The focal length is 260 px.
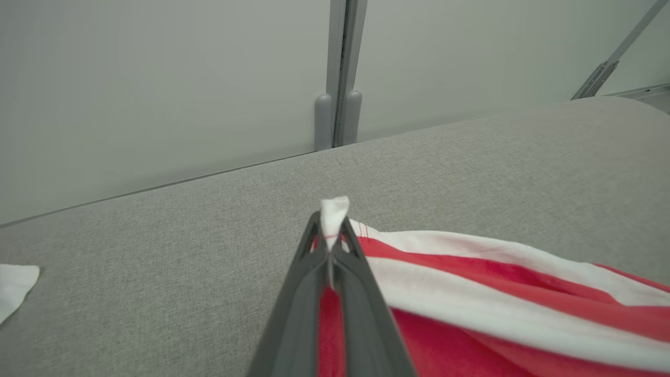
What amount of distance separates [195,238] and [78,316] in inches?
3.38

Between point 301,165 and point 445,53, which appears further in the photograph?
point 445,53

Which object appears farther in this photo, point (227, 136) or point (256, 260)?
point (227, 136)

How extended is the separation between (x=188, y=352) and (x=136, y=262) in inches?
3.19

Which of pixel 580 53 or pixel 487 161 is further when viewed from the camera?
pixel 580 53

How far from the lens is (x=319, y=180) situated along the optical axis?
0.842 ft

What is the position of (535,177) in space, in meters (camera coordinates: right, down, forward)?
(0.224, -0.005, 0.278)

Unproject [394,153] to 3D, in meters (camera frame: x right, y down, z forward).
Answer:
(0.070, -0.032, 0.291)

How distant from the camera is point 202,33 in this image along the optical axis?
38.2cm

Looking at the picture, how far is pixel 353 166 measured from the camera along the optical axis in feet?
0.900

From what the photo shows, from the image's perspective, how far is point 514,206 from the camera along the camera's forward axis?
24.6cm

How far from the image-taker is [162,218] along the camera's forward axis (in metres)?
0.216

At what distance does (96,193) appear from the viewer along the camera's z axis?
0.541 m

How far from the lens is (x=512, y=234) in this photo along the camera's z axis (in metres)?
0.224

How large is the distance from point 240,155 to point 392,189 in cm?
44.9

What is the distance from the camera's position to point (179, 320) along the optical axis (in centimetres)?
16.6

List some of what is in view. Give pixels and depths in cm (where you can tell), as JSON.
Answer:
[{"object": "grey post", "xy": [334, 73], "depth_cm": 51.6}, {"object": "white cloth", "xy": [13, 286]}]

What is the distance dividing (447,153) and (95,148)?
596 millimetres
